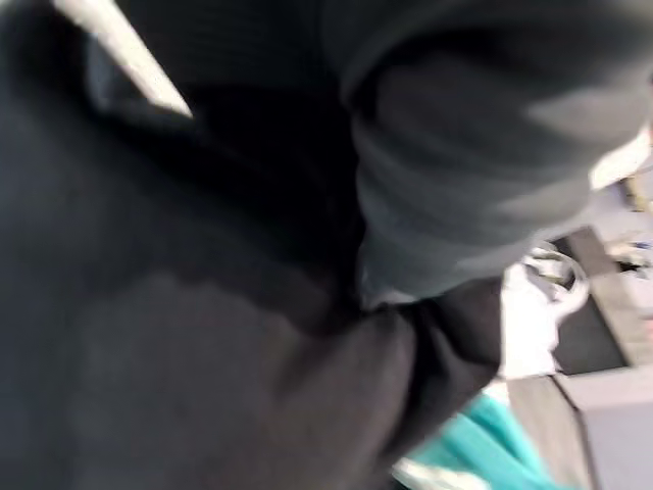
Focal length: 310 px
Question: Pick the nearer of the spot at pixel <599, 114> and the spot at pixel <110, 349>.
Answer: spot at pixel <599, 114>

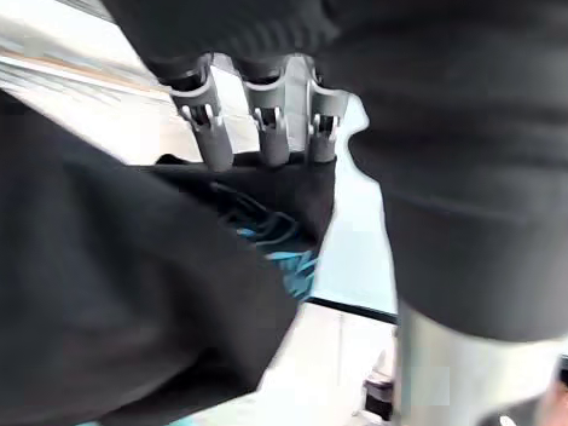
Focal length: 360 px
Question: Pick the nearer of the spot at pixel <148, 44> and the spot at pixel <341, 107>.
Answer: spot at pixel <148, 44>

